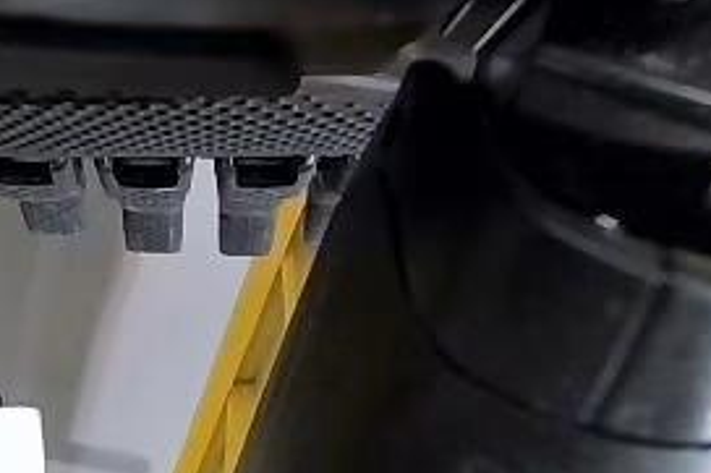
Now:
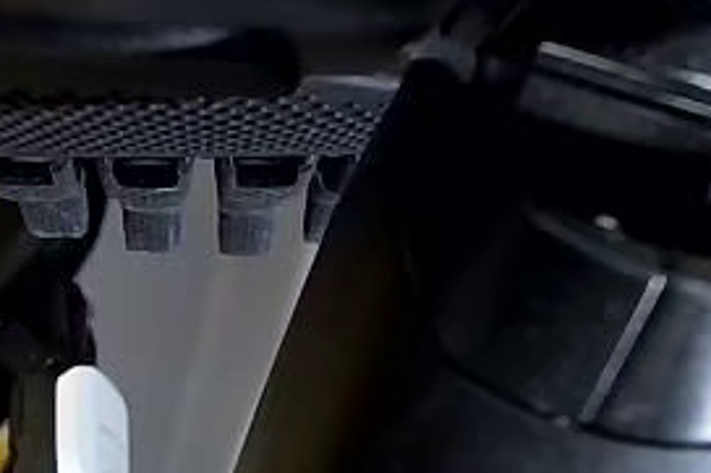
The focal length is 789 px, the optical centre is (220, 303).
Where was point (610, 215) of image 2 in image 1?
on the gripper
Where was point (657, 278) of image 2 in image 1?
on the gripper
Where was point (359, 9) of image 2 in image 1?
on the gripper
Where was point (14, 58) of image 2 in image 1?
on the gripper
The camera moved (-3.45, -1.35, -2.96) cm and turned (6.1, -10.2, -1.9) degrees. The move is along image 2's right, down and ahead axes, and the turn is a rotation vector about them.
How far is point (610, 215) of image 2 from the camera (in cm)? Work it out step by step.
Same point in image 1: it moves with the camera, so can't triangulate
Estimated depth ~ 5.4 cm
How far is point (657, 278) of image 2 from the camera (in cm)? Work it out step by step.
Same point in image 1: it moves with the camera, so can't triangulate
Estimated depth ~ 5.3 cm
